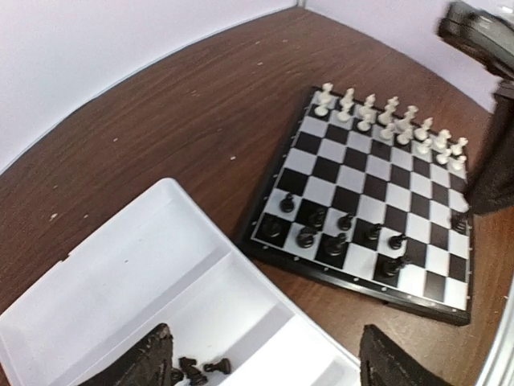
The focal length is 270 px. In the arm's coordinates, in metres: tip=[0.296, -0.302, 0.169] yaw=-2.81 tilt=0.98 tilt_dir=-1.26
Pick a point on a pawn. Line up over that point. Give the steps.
Pawn: pixel (223, 366)
Where the gripper would land: (259, 346)
Gap right in the picture ~ -0.032 m
Gap up in the picture ~ -0.020 m
Picture right, in the arm's axes = (cos(yaw), sin(yaw)) = (cos(-2.81), sin(-2.81)) = (-0.946, -0.326)
Picture up, in the arm's axes = (-sin(yaw), cos(yaw)) = (0.326, -0.946)
Move = gap right * picture right + gap up * picture up = -0.032 * (-0.946, -0.326) + (-0.020) * (0.326, -0.946) = (0.024, 0.029) m
New position = tip + move = (0.296, -0.302) + (0.024, 0.029) = (0.320, -0.273) m
Distance to move = sqrt(0.024**2 + 0.029**2) = 0.038 m
Lined up before moving (within 0.02 m)? 0.038 >= 0.02, so no
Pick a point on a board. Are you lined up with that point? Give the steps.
Board: pixel (336, 168)
Where the gripper would land: (259, 346)
Gap right in the picture ~ 0.087 m
Gap up in the picture ~ 0.193 m
Picture right, in the arm's axes = (cos(yaw), sin(yaw)) = (cos(-2.81), sin(-2.81)) = (-0.946, -0.326)
Picture up, in the arm's axes = (-sin(yaw), cos(yaw)) = (0.326, -0.946)
Move = gap right * picture right + gap up * picture up = 0.087 * (-0.946, -0.326) + 0.193 * (0.326, -0.946) = (-0.019, -0.211) m
New position = tip + move = (0.296, -0.302) + (-0.019, -0.211) = (0.277, -0.513) m
Distance to move = sqrt((-0.019)**2 + (-0.211)**2) = 0.212 m
Lined up (within 0.02 m)? 0.212 >= 0.02, so no
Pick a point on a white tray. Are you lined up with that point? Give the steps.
White tray: pixel (157, 264)
Where the gripper would land: (259, 346)
Gap right in the picture ~ -0.106 m
Gap up in the picture ~ 0.075 m
Picture right, in the arm's axes = (cos(yaw), sin(yaw)) = (cos(-2.81), sin(-2.81)) = (-0.946, -0.326)
Picture up, in the arm's axes = (-sin(yaw), cos(yaw)) = (0.326, -0.946)
Move = gap right * picture right + gap up * picture up = -0.106 * (-0.946, -0.326) + 0.075 * (0.326, -0.946) = (0.125, -0.036) m
New position = tip + move = (0.296, -0.302) + (0.125, -0.036) = (0.421, -0.338) m
Distance to move = sqrt(0.125**2 + (-0.036)**2) = 0.130 m
Lined up (within 0.02 m)? 0.130 >= 0.02, so no
